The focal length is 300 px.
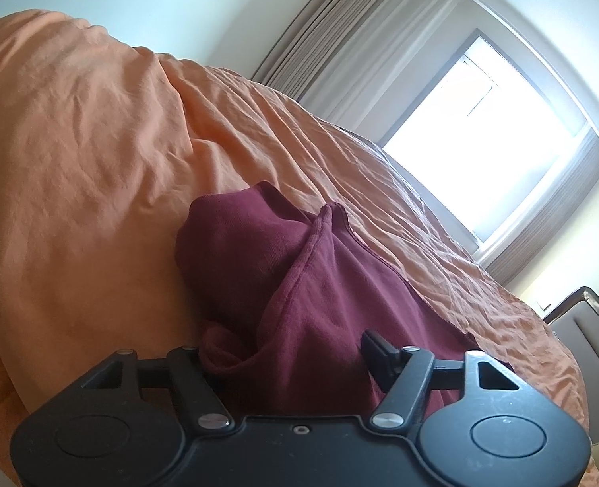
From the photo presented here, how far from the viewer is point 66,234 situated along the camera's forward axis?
0.121 metres

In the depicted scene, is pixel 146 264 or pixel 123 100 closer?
pixel 146 264

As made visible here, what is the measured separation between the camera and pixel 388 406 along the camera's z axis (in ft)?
0.212

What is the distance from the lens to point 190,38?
154.4cm

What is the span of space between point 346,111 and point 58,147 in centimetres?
268.2

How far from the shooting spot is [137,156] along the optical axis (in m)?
0.187

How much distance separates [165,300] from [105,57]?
11.75 inches

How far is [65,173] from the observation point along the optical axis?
0.442ft

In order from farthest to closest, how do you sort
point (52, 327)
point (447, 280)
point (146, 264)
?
1. point (447, 280)
2. point (146, 264)
3. point (52, 327)

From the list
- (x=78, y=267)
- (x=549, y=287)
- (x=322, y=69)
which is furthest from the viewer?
(x=322, y=69)

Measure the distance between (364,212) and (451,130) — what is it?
2.722 m

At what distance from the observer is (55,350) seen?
0.295 feet

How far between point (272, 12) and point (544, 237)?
3218 millimetres

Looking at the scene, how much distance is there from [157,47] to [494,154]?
311.2 cm

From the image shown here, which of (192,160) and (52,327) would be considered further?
(192,160)

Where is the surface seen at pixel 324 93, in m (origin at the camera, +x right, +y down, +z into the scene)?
(0.223, -1.387, 2.510)

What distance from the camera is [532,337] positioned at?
2.235 feet

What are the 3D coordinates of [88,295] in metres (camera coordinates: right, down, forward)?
(-0.100, 0.022, 0.114)

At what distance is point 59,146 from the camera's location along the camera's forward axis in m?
0.137

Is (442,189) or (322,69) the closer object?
(322,69)

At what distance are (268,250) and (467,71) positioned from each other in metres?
3.281

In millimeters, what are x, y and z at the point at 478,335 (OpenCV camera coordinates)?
(310, 153, 431)

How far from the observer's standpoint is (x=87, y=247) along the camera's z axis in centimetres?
12.7
